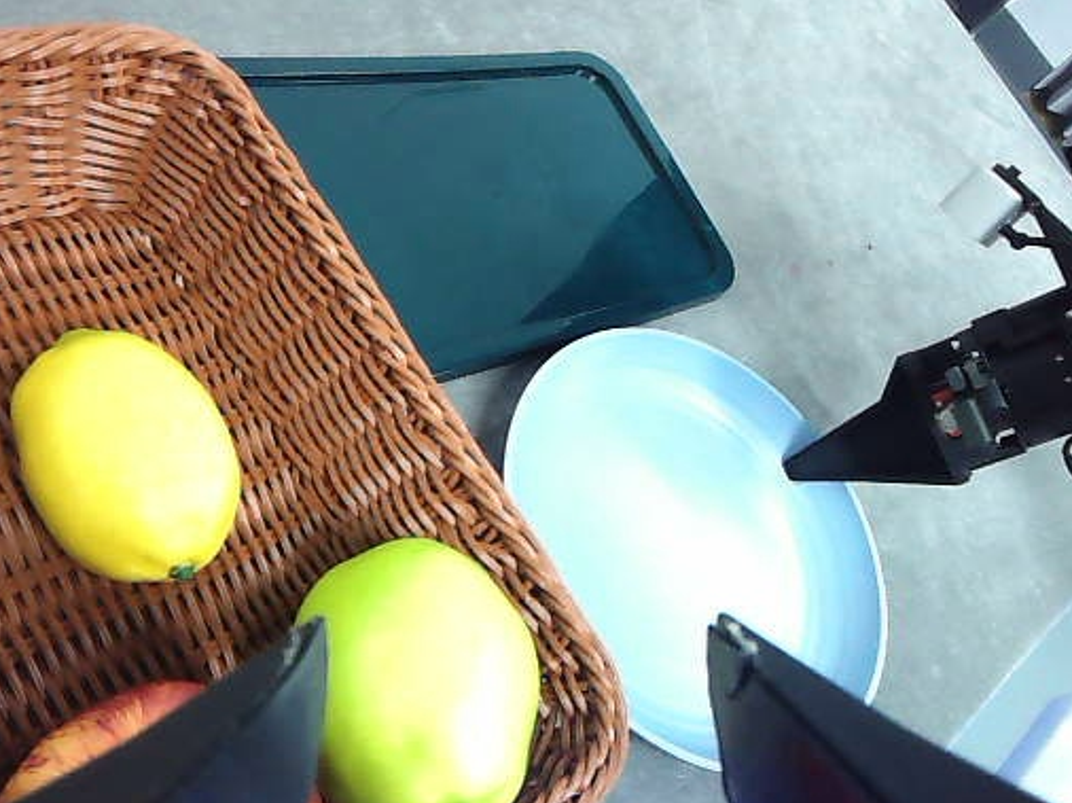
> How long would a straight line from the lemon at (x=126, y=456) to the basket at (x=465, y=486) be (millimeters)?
104
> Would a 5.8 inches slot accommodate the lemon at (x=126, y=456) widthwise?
yes
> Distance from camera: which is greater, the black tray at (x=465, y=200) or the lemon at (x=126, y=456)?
black tray
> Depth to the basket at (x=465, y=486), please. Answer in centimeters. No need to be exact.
31
